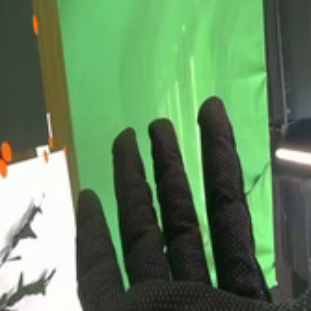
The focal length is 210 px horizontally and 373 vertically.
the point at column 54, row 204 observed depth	34.9 cm
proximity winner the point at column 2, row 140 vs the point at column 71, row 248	the point at column 2, row 140
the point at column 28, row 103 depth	31.3 cm
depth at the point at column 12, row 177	26.1 cm
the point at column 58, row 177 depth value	37.0 cm
